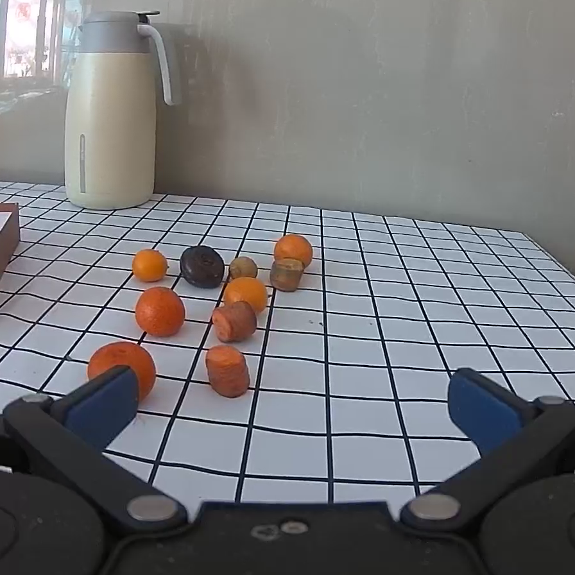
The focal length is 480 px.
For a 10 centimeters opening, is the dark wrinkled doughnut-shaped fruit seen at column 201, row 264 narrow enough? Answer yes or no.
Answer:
yes
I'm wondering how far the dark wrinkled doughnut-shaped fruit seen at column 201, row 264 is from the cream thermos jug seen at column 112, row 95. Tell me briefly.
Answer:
Somewhere around 29.9 centimeters.
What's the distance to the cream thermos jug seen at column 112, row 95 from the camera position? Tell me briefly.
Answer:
Depth: 57.3 centimeters.
